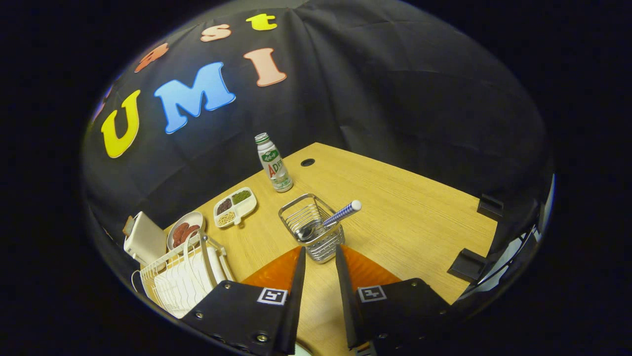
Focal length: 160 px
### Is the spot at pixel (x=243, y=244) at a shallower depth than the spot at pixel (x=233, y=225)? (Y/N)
Y

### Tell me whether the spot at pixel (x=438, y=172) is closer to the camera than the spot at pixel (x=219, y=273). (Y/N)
N

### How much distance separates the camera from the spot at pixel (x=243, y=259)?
about 280 mm

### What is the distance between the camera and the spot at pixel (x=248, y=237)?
about 334 mm

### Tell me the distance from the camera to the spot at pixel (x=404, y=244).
about 233 mm

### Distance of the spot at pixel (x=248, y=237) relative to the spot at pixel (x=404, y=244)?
about 330 mm

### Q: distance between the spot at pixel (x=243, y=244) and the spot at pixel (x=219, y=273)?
about 104 mm

